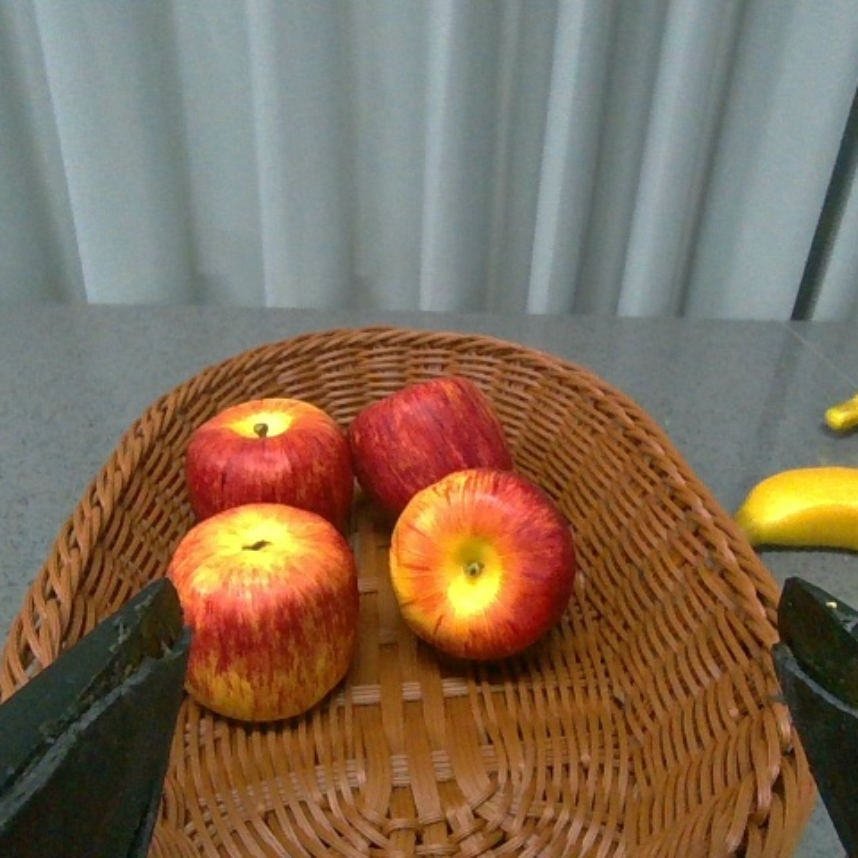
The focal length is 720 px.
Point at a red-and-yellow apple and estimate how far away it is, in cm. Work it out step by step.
Pixel: (429, 429)
Opposite edges: (355, 469), (494, 413)
Size in pixels = sqrt((494 - 355)**2 + (469 - 413)**2) = 150 px
Real size ~ 6.6 cm
Depth = focal length * real size / size in pixels = 720 * 6.6 / 150 = 31.7 cm
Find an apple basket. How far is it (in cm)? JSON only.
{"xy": [637, 733], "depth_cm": 24.4}
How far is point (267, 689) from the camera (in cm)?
22.9
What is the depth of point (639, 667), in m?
0.26
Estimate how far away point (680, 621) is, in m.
0.26
